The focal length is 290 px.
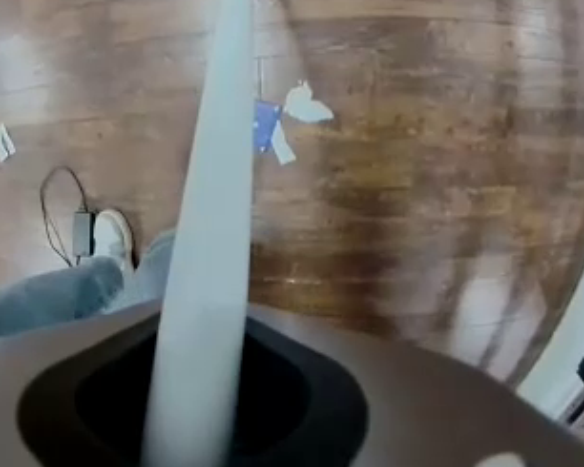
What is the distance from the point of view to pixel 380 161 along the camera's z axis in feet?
1.913

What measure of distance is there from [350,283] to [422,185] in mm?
275

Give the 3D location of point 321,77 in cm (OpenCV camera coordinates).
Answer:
(6.9, -28.8, 50.1)

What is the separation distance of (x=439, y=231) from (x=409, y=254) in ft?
0.276

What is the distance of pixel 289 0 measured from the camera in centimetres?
42.8

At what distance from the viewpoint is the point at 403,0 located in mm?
434

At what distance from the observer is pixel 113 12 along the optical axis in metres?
0.407

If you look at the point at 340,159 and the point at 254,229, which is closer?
the point at 340,159

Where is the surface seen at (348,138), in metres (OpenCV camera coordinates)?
(0.117, -0.182, 0.560)

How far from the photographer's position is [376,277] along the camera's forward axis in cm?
71.9

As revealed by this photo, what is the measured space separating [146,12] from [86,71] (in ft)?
0.674

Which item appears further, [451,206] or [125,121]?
[451,206]

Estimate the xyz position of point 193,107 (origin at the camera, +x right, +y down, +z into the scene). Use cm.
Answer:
(-19.4, -25.4, 52.1)

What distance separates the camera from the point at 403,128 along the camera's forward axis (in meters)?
0.553

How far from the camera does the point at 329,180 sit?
601 mm

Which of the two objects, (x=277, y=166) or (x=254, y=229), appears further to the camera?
(x=254, y=229)

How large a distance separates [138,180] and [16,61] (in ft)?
1.633

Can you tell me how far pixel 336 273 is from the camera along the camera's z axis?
0.712 meters

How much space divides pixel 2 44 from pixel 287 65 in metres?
0.791

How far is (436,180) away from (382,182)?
4.59 inches

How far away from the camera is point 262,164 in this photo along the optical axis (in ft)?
1.914
